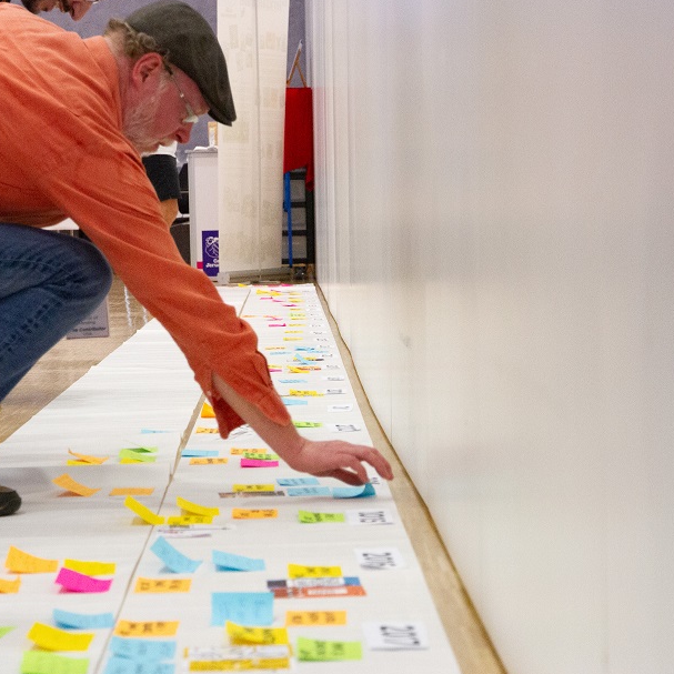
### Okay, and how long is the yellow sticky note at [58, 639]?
~8cm

